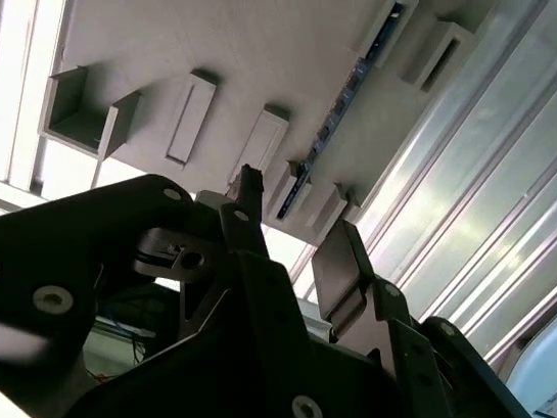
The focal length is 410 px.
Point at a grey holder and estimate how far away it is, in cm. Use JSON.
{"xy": [68, 123], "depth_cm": 23.8}
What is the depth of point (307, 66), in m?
0.236
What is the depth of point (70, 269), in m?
0.074
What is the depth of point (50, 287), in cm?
6.9
